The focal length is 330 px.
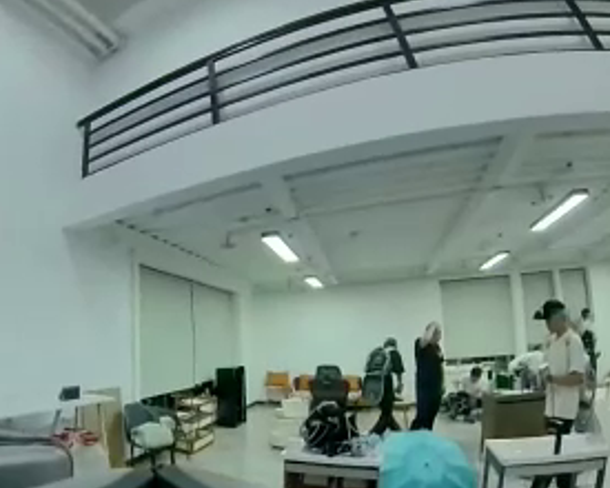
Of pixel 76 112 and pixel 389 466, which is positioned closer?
pixel 389 466

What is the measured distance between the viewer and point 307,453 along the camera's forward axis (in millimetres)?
1930

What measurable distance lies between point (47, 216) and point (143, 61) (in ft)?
6.656

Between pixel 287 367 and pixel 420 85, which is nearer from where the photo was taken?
pixel 420 85

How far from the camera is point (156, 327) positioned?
4207 mm

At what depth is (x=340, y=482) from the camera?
2094 mm

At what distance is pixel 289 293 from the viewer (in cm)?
689.3

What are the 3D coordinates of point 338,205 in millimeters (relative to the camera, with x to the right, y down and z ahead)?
(360, -415, 3840)

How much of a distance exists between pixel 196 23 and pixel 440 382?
4985 mm

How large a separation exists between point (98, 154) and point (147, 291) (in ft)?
6.529

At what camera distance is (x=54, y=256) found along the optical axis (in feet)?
8.312

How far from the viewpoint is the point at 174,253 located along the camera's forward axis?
15.427ft

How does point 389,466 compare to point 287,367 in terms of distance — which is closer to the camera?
point 389,466

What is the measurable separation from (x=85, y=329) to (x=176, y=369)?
2.093 m

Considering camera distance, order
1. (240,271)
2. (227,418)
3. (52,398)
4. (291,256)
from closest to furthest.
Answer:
(52,398), (291,256), (227,418), (240,271)

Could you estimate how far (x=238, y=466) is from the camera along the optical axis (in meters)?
3.327

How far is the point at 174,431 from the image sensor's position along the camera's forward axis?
3.368 metres

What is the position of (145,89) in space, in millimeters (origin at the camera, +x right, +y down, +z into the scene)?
(-1417, -1571, 2953)

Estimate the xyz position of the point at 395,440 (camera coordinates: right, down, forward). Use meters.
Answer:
(0.866, 1.575, 2.680)

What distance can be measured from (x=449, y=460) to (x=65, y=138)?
462.4cm

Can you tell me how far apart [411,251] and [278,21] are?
4005 millimetres

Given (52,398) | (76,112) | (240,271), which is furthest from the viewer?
(240,271)

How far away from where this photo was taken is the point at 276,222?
3987 mm
